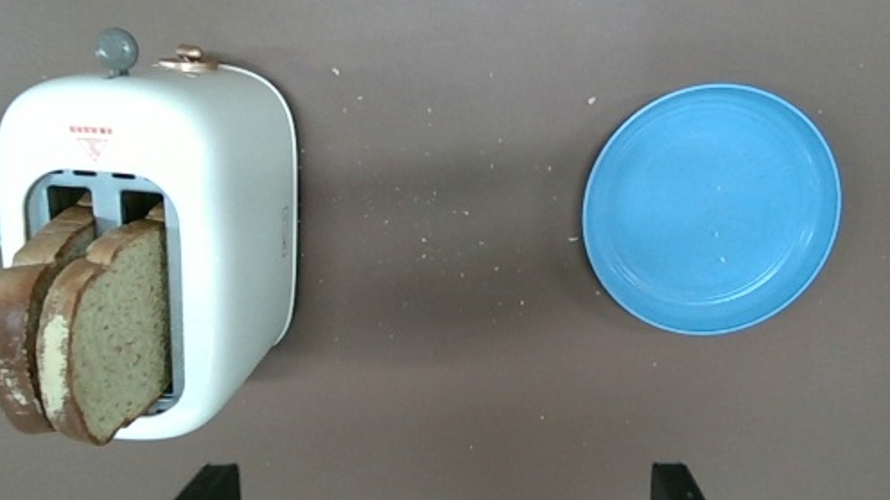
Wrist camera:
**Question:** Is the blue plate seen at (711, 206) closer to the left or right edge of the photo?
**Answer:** right

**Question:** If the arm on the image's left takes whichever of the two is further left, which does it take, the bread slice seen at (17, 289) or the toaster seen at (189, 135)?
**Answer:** the bread slice

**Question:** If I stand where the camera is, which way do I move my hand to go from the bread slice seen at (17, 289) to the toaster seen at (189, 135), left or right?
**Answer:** right

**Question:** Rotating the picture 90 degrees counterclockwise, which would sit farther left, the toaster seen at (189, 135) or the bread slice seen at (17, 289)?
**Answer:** the toaster

